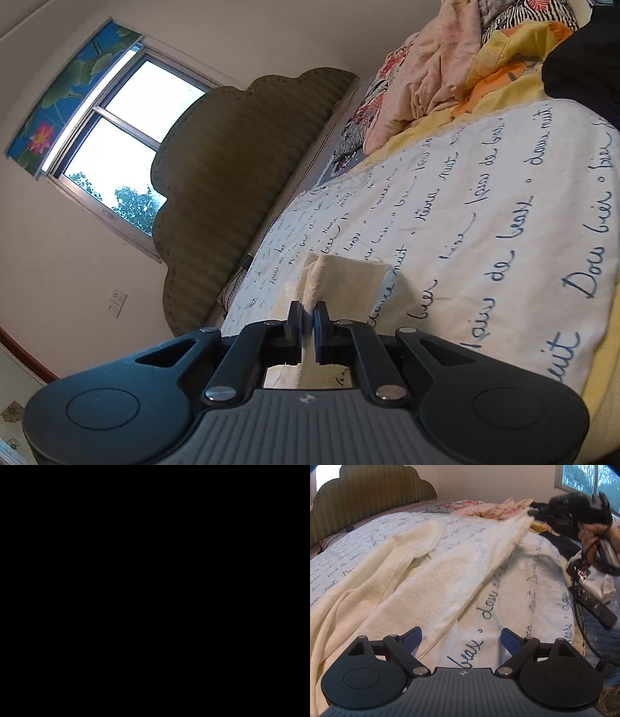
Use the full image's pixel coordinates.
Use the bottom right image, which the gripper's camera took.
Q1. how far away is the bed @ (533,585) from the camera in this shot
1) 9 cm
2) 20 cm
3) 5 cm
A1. 2

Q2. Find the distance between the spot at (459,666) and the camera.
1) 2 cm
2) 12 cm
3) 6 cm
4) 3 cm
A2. 2

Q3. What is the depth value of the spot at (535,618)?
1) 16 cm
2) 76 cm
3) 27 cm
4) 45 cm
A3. 1

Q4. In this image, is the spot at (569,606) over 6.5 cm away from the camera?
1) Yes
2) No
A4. 1

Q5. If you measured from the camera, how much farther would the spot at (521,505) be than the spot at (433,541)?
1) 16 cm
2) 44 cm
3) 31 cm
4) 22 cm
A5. 2

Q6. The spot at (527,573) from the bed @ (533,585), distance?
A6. 3 cm.

